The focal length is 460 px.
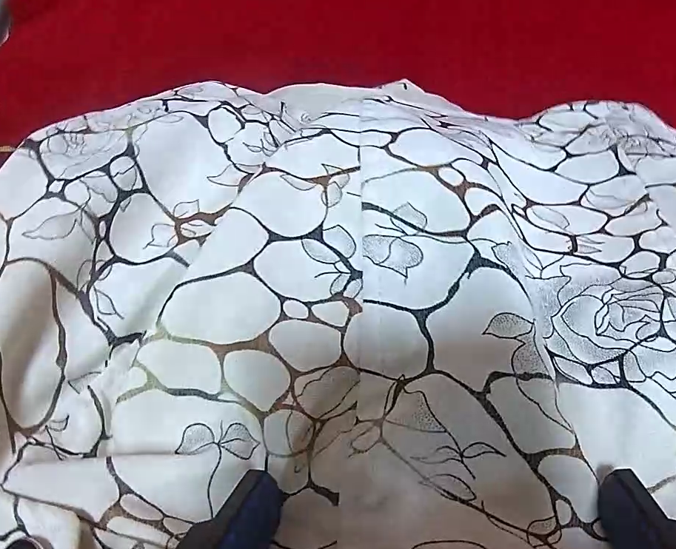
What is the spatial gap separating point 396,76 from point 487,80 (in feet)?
0.25

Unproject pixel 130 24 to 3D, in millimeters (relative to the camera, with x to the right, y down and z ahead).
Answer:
(-260, -300, 440)

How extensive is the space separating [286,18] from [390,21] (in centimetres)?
10.0

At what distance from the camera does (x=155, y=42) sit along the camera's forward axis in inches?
16.88

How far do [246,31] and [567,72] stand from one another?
29.7cm

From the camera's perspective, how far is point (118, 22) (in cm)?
44.6

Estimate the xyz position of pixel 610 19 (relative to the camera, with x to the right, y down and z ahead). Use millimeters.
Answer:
(221, -242, 307)

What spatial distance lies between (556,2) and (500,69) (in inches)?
3.60

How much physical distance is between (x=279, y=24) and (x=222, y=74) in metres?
0.07

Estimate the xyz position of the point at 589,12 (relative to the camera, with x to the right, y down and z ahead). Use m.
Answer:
(0.202, -0.246, 0.313)

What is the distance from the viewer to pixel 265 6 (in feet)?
1.28

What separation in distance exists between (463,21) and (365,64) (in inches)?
3.68

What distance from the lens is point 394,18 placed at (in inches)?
14.18

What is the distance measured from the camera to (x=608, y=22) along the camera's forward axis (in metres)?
0.31

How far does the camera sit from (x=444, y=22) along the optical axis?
349mm

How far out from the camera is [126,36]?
17.36 inches

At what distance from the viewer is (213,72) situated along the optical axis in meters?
0.41

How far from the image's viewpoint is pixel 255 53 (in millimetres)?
397
